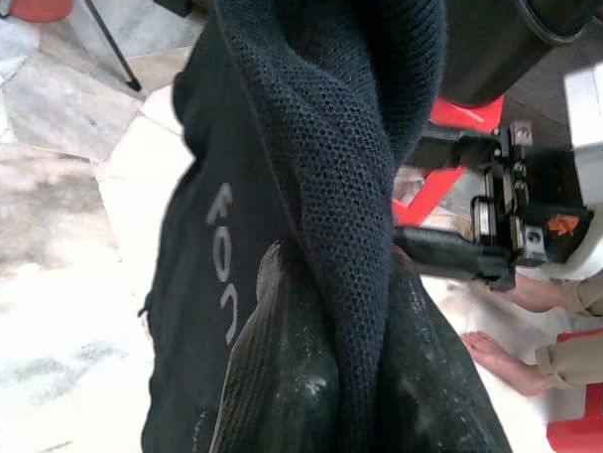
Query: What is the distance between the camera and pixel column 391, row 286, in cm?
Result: 6.7 cm
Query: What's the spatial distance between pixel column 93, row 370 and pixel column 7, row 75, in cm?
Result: 73.4 cm
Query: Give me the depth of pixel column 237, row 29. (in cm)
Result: 7.9 cm
